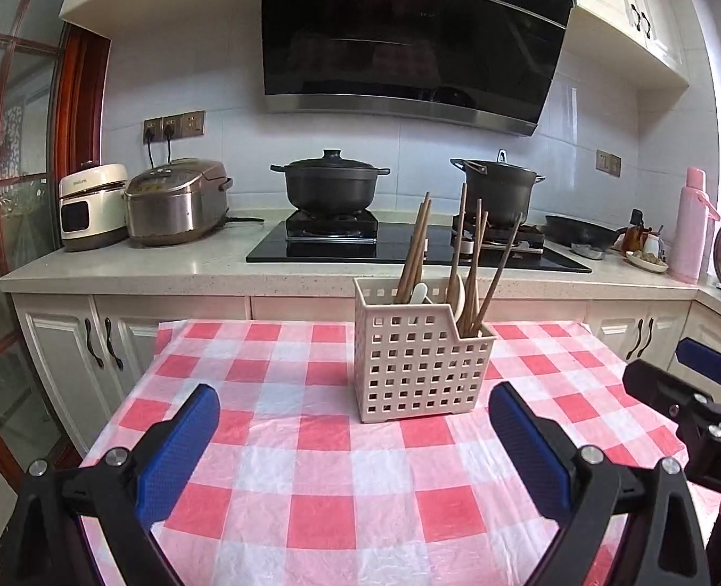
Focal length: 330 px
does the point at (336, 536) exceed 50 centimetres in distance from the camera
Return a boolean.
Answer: False
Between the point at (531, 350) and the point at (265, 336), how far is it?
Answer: ~45.8 centimetres
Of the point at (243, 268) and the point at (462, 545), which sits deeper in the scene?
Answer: the point at (243, 268)
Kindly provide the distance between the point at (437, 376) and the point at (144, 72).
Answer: It comes to 138.2 centimetres.
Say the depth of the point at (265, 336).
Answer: Roughly 53.4 centimetres from the viewpoint.
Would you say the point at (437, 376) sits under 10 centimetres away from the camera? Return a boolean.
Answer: False
